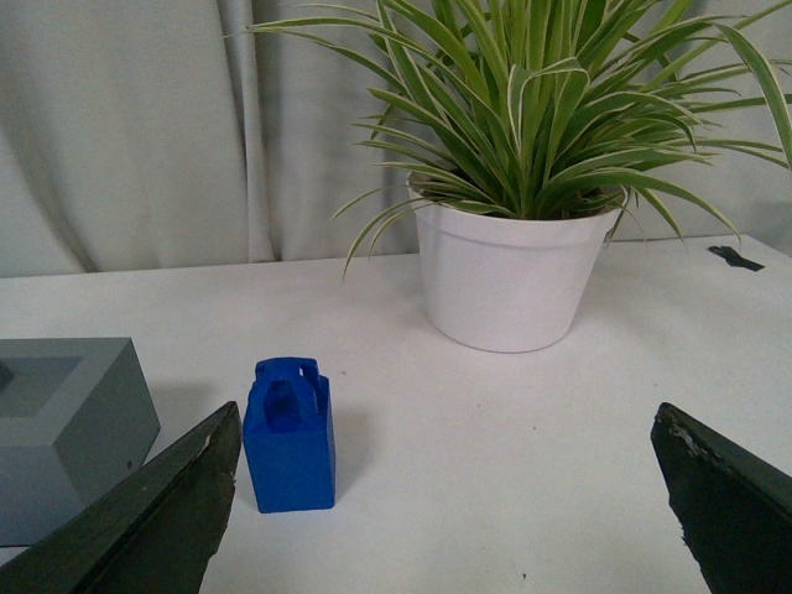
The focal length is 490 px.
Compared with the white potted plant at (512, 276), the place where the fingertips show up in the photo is lower.
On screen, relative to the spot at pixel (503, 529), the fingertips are higher.
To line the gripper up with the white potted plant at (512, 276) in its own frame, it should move 3 in to the right and 4 in down.
